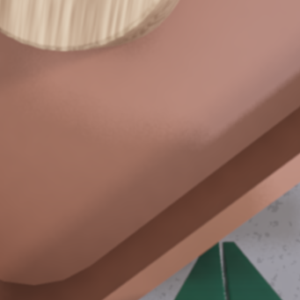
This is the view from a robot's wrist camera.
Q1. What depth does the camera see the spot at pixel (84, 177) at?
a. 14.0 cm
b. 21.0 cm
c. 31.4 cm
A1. a

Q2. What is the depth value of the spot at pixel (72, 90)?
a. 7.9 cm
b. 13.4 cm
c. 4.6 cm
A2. b

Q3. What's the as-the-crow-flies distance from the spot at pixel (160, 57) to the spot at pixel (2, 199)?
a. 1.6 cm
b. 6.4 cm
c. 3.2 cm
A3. b

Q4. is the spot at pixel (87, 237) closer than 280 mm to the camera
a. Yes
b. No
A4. a

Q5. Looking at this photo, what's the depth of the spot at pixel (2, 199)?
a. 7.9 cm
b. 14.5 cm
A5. b

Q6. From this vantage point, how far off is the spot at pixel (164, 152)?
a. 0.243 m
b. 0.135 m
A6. b

